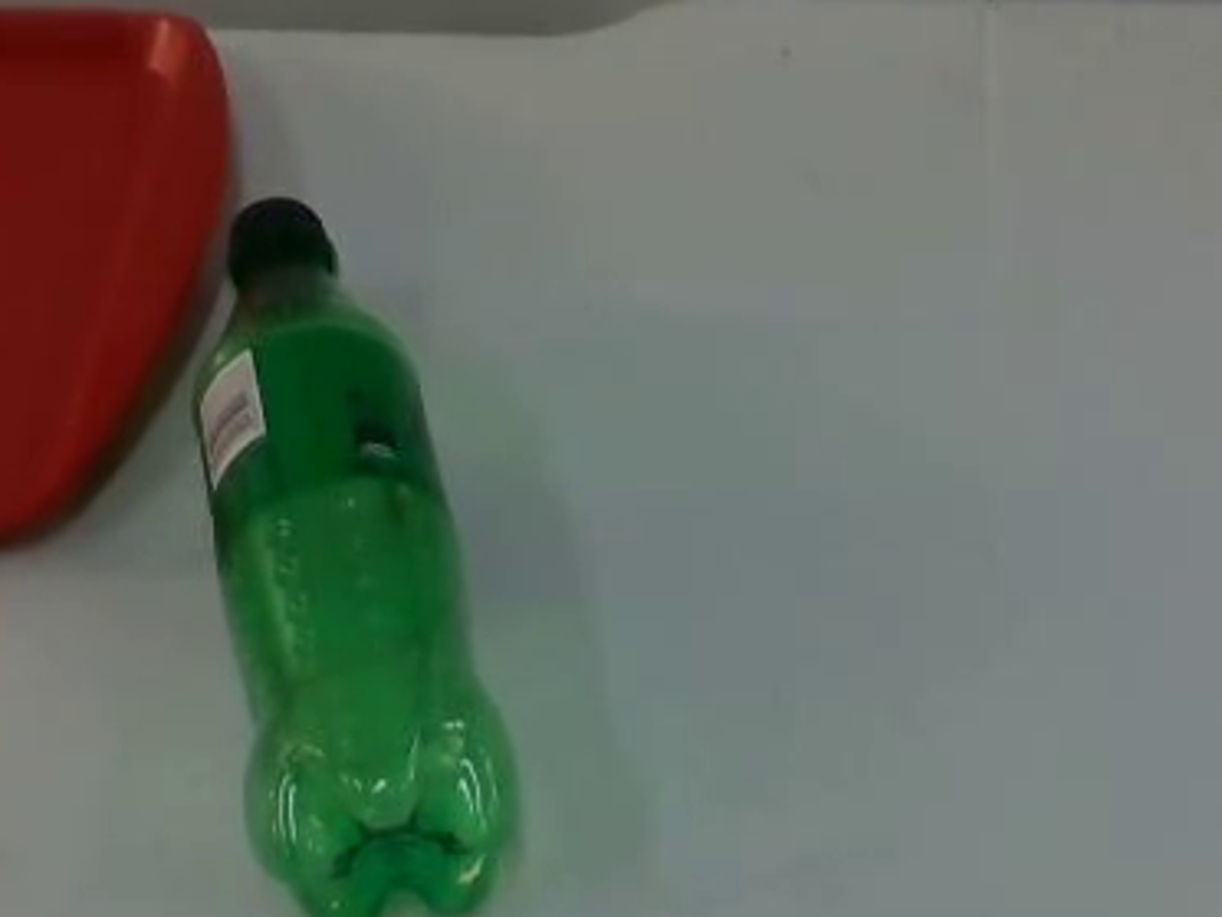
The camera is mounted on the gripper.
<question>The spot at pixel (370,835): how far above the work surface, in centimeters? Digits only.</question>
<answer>3.5</answer>
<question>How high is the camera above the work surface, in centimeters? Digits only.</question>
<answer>39.3</answer>
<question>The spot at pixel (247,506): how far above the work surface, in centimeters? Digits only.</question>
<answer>5.0</answer>
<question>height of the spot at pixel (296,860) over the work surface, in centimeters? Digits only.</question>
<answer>2.8</answer>
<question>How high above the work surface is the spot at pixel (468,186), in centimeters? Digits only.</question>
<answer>0.0</answer>
